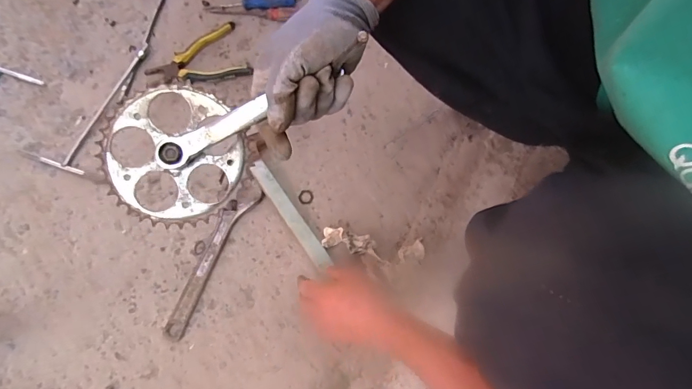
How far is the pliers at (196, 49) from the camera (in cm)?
74.1
